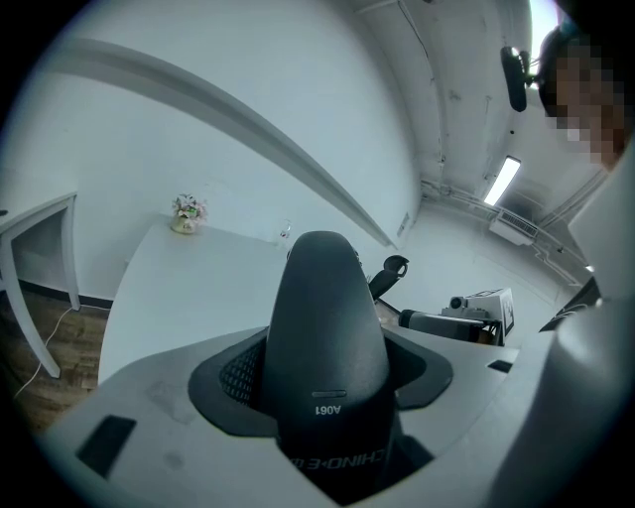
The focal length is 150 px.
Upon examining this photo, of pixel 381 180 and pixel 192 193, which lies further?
pixel 381 180

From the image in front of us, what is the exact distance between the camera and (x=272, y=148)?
2.869 ft

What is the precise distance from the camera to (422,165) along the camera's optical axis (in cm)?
227.6

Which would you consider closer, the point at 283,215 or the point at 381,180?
the point at 283,215

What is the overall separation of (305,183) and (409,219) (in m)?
2.897

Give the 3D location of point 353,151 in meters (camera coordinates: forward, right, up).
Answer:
(1.173, 0.302, 0.925)

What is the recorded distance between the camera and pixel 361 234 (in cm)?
220.5

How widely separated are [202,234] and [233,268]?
0.354 m

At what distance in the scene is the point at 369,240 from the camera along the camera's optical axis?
2468mm

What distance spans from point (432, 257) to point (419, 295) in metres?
0.940

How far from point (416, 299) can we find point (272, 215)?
355.4cm

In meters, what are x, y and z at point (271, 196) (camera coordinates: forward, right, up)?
(1.048, -0.362, 0.428)

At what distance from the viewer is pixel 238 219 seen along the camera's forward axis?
3.137ft

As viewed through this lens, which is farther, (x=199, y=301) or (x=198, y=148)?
(x=198, y=148)

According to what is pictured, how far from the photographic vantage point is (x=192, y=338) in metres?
0.222

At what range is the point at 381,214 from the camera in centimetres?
203.7

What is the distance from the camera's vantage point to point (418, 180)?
2.590 m
